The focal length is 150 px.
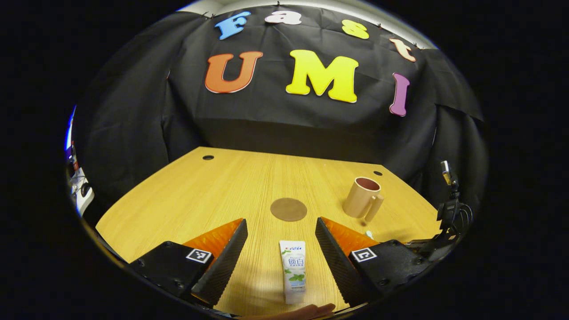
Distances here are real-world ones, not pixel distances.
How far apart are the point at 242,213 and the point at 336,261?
26.5 cm

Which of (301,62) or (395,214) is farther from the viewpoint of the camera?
(301,62)

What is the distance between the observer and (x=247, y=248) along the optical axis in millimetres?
209

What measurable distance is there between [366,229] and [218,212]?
14.10 inches

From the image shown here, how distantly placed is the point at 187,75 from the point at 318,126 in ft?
2.315

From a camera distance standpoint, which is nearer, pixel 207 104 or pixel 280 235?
pixel 280 235

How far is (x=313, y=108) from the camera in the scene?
1.959ft

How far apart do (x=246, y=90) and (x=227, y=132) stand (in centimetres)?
24.6

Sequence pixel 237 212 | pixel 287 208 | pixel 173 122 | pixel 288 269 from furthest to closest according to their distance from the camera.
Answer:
pixel 173 122, pixel 287 208, pixel 237 212, pixel 288 269

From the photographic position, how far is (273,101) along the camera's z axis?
1.916ft

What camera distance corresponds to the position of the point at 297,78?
1.775 feet

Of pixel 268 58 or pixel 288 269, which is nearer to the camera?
pixel 288 269

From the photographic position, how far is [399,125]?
0.601m

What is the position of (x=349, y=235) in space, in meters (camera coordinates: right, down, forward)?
(0.057, 0.072, 0.097)

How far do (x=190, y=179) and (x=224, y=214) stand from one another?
0.197 meters

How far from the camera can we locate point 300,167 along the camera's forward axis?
572mm

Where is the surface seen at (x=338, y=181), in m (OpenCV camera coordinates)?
(0.205, 0.078, 0.498)

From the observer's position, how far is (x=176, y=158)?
0.608 meters

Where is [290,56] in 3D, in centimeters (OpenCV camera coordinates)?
(3.3, -57.1, 49.4)

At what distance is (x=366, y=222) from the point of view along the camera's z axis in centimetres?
29.5

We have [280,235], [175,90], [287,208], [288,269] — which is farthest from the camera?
[175,90]

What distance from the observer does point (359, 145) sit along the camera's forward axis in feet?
2.168

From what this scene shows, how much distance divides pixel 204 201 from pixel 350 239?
0.332 m
